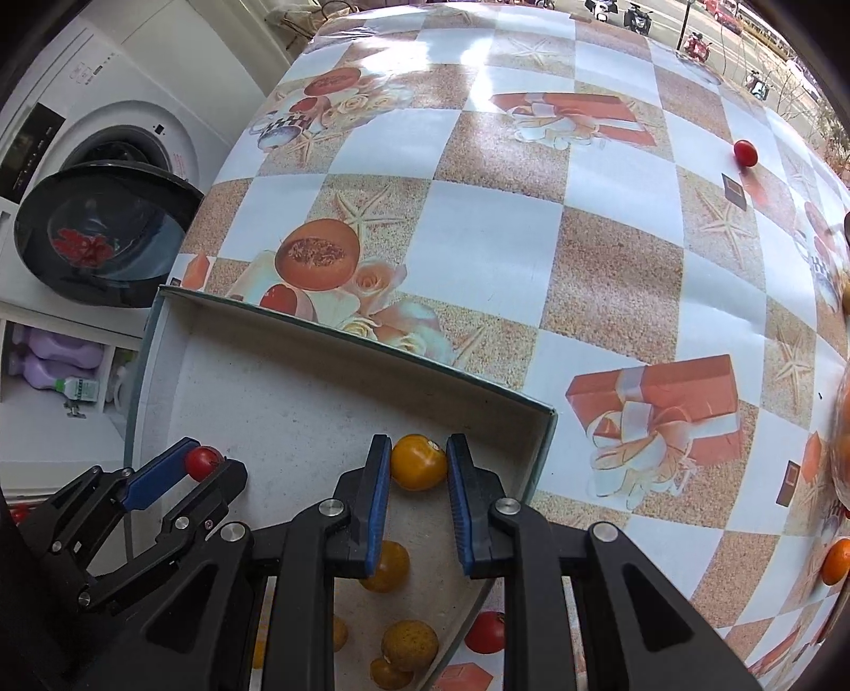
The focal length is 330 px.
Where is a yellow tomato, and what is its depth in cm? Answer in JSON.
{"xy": [417, 461], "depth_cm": 11.4}
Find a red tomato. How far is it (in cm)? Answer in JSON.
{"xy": [202, 459], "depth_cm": 13.6}
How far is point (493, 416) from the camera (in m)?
0.13
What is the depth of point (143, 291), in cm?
54.7
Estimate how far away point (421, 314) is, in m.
0.14
